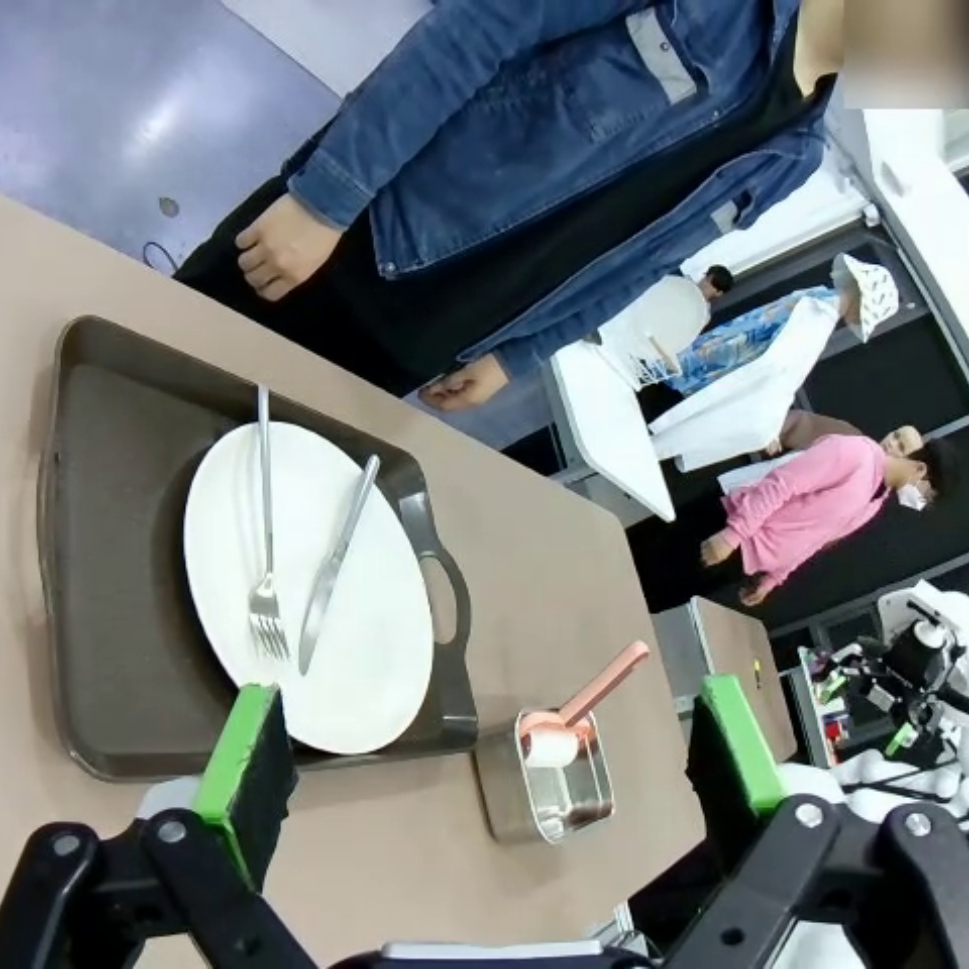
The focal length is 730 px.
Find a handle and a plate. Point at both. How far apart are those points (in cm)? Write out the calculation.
Handle: at (636, 651), depth ≈ 66.6 cm
Plate: at (358, 697), depth ≈ 52.2 cm
Gap across the image ≈ 23.6 cm
Depth gap = 66.6 - 52.2 = 14.4 cm
Total distance = √(gap across the image² + depth gap²) = √(23.6² + 14.4²) = 27.6 cm
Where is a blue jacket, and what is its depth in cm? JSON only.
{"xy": [507, 105], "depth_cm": 61.0}
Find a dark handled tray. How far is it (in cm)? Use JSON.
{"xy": [144, 691], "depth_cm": 38.4}
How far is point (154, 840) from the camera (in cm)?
9.0
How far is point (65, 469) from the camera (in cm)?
39.0
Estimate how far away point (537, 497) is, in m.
1.018
